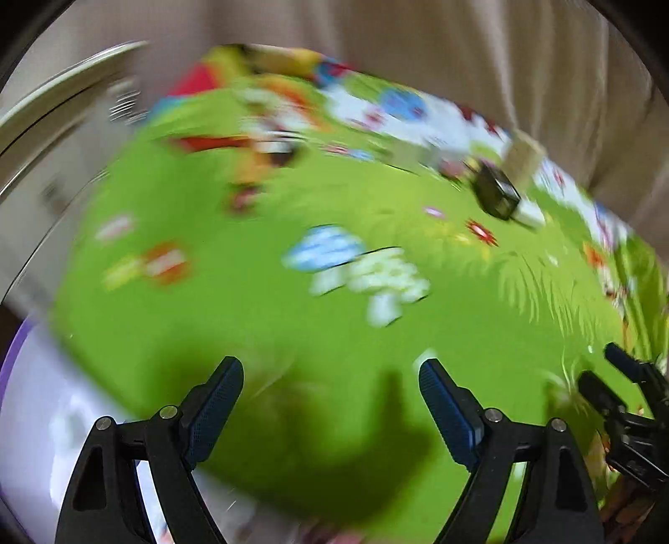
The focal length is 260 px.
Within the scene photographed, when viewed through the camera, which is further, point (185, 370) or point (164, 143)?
point (164, 143)

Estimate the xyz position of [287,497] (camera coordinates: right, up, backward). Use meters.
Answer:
(-0.021, -0.104, -0.097)

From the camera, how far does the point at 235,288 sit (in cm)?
16.1

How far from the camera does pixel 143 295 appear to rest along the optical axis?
0.426 feet

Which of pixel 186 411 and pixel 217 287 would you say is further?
pixel 217 287

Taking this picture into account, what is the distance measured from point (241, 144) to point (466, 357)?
27.5 cm

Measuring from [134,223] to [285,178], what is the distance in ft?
0.51

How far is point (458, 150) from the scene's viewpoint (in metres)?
0.30

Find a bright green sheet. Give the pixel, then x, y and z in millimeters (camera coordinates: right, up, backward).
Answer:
[259,327], at (-42, -23, -150)

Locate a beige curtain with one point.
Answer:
[481,63]

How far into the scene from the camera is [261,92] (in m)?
0.24

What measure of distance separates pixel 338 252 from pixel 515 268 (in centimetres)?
18.3

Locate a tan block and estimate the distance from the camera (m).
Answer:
[523,155], 0.271 m

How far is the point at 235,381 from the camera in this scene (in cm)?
10.0

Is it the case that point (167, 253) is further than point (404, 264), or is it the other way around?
point (404, 264)

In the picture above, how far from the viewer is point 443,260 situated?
0.660ft

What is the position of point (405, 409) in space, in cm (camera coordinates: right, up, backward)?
(4.3, -6.8, -13.1)

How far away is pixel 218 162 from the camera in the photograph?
0.656 ft

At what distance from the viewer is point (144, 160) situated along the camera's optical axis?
0.489 ft

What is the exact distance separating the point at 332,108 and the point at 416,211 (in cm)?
29.0
